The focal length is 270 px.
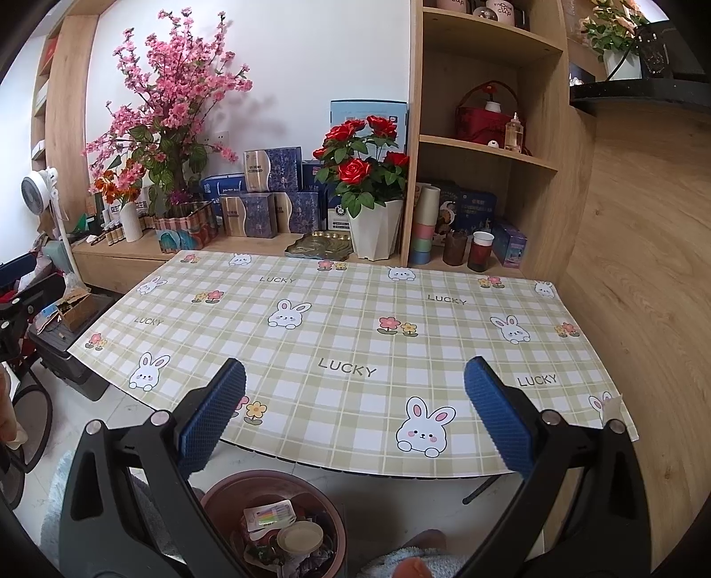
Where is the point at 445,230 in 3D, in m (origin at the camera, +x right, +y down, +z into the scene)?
(0.317, -0.190, 0.919)

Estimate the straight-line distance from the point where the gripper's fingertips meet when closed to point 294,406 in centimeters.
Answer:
28.9

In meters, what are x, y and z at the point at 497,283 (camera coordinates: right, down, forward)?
(0.393, -0.004, 0.691)

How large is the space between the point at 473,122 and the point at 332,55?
1.956 feet

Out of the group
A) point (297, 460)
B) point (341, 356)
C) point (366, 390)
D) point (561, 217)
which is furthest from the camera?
point (561, 217)

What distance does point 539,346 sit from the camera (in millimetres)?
471

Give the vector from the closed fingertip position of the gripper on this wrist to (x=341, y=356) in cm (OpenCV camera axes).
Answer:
(-2.6, 8.6, 32.7)

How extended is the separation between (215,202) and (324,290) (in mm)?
715

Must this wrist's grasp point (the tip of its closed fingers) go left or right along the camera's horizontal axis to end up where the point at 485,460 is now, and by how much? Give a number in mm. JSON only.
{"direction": "right", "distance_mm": 173}

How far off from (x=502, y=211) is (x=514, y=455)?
1.104 m

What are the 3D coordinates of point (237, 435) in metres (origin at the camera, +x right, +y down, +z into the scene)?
(-0.164, 0.208, 0.310)

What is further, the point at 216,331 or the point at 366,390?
the point at 216,331

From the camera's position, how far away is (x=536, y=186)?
0.694 metres

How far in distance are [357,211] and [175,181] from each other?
93.1cm

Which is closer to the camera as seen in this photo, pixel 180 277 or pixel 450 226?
pixel 180 277

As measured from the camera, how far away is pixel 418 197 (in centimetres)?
73.2

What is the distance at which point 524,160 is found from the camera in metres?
0.570

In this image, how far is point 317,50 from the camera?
0.774 meters

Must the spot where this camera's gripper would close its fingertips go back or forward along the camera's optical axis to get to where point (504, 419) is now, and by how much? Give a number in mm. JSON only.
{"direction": "back", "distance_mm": 56}

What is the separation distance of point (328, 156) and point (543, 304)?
699mm

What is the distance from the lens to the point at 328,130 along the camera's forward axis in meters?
0.949

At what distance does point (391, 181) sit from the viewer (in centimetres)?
67.0

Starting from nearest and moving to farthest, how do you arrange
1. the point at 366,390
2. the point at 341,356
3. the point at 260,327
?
the point at 366,390 < the point at 341,356 < the point at 260,327

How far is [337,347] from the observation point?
1.566ft

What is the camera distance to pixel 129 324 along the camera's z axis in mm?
476

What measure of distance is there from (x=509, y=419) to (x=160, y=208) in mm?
1456

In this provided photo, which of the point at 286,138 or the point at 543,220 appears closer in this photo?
the point at 543,220
